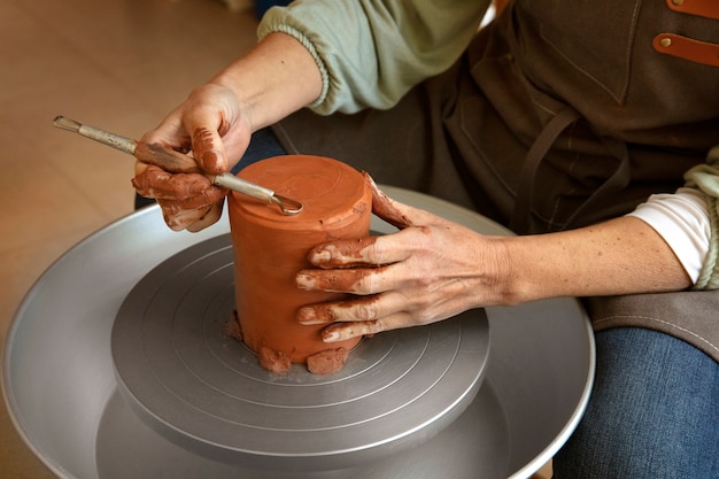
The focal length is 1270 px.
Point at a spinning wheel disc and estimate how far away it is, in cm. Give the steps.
Pixel: (287, 403)
Edges: (111, 345), (466, 403)
Span in the image = sqrt((466 - 111)**2 + (403 - 345)**2) = 360 px
True span ~ 29.2 cm
Depth = focal length * true span / span in the image = 1270 * 29.2 / 360 = 103.0 cm
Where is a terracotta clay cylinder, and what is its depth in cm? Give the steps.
Pixel: (288, 252)
Edges: (275, 371), (307, 155)
Span in the image = sqrt((307 - 275)**2 + (371 - 155)**2) = 218 px
True span ~ 17.2 cm
Depth = focal length * true span / span in the image = 1270 * 17.2 / 218 = 100.2 cm
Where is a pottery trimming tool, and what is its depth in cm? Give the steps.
Pixel: (177, 163)
Edges: (55, 120), (301, 209)
Span in the image = sqrt((301 - 55)**2 + (209 - 120)**2) = 262 px
True span ~ 20.4 cm
Depth = focal length * true span / span in the image = 1270 * 20.4 / 262 = 98.9 cm
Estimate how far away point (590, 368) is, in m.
1.057
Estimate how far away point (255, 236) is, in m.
0.974
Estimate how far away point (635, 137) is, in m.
1.190
